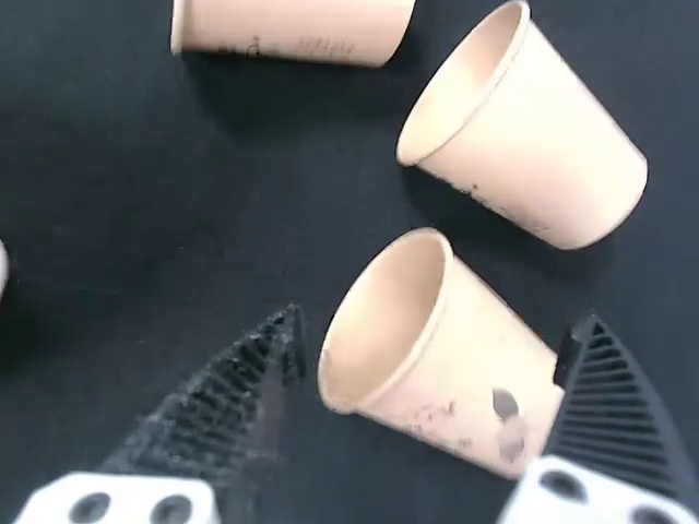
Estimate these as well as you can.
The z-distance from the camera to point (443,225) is ten inches.
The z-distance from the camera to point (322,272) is nine inches.
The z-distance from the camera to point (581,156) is seven inches.
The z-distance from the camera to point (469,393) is six inches.
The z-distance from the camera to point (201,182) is nine inches.
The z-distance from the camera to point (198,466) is three inches.
